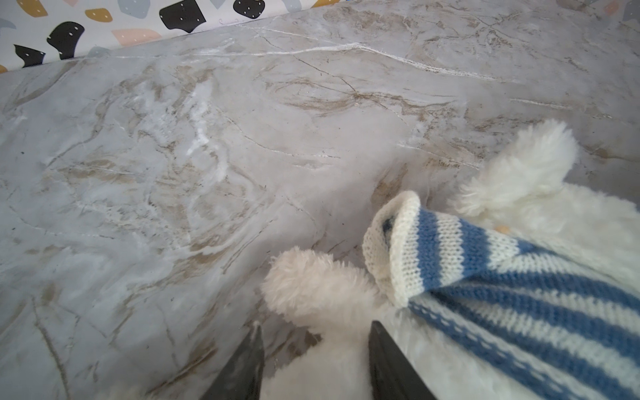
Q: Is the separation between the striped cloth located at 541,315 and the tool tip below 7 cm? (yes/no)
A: no
